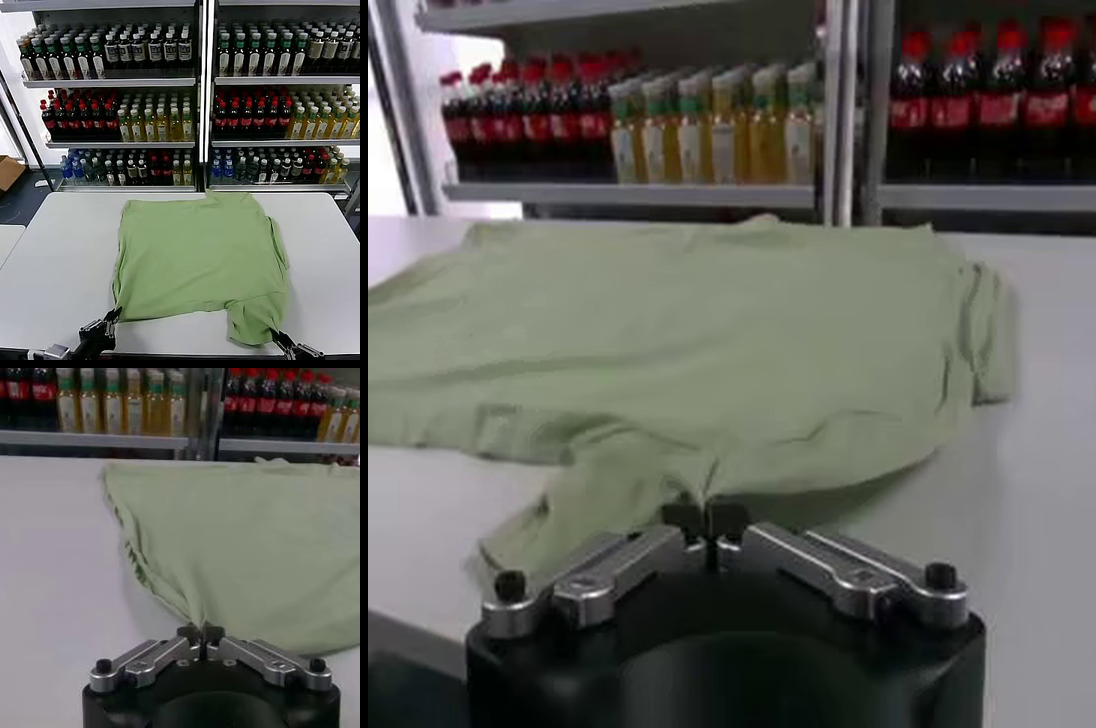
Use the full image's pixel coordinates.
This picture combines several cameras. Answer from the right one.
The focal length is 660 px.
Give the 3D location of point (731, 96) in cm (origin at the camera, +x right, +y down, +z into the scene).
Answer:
(-0.4, -50.4, 124.1)

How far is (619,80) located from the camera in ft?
4.491

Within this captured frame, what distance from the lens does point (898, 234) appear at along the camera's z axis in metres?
0.655

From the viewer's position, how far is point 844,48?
1035mm

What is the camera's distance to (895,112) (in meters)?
1.142

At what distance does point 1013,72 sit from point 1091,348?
81.3 cm

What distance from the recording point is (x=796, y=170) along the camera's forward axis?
4.053 feet

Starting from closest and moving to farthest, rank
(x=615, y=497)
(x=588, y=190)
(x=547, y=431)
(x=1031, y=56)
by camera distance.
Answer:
(x=615, y=497) → (x=547, y=431) → (x=1031, y=56) → (x=588, y=190)

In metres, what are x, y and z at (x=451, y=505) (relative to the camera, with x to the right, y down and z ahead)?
(-0.143, 0.072, 0.323)

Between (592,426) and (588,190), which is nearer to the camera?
(592,426)

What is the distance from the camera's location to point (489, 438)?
0.366 meters

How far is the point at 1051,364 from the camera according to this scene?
429 millimetres

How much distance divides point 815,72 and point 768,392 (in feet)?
3.202

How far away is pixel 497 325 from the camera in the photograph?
1.720ft

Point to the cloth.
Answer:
(644,337)

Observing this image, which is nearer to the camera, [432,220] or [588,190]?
[432,220]

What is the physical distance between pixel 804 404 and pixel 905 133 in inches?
35.97

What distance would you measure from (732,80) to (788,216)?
335mm
